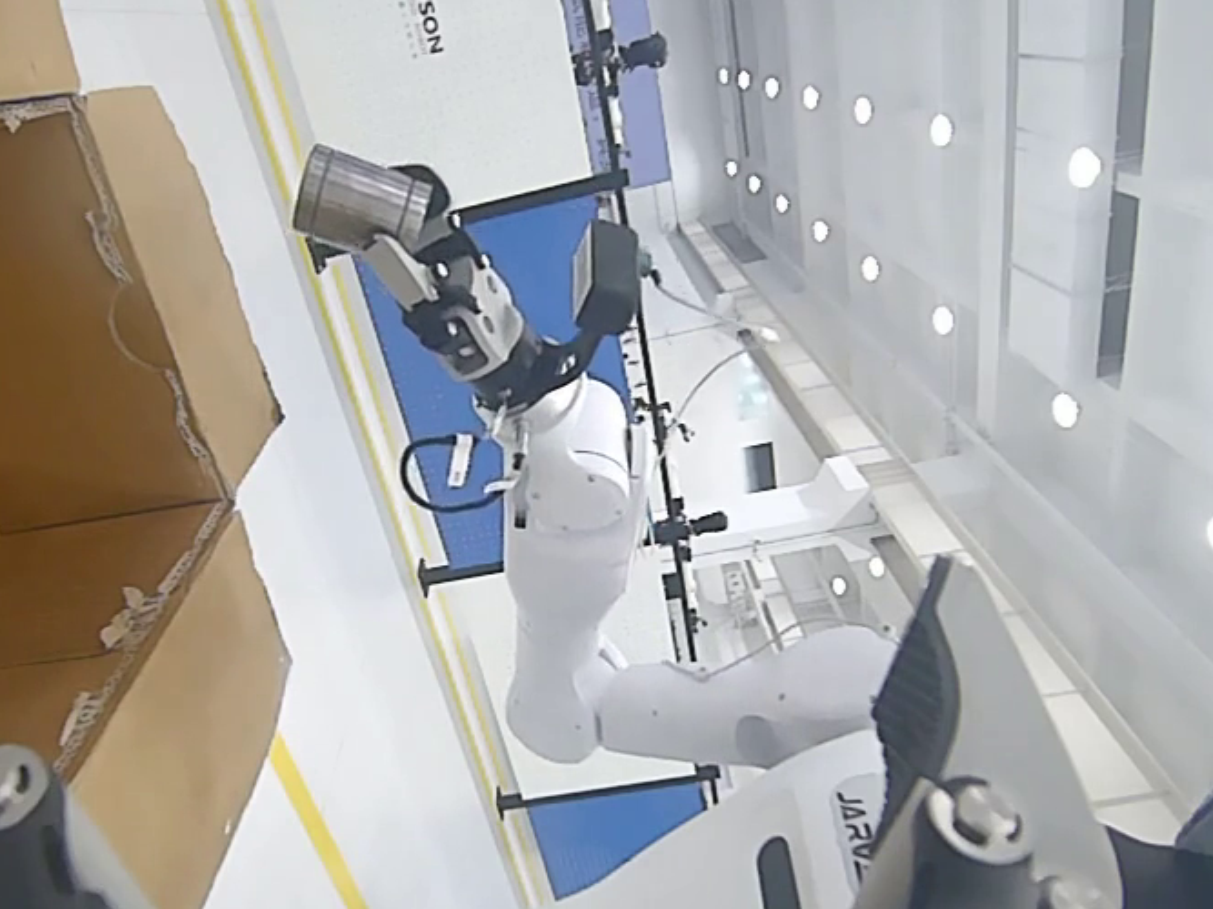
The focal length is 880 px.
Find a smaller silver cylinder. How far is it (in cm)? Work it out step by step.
Position in the image: (348, 197)
Opposite edges: (298, 186), (425, 226)
Size in the image = √((425 − 298)² + (226 − 186)²) = 133 px
Real size ≈ 7.5 cm
Distance = focal length × real size / size in the image = 880 × 7.5 / 133 = 49.6 cm
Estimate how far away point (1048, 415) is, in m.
6.109
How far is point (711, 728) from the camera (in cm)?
73.2
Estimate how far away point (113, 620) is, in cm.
41.5
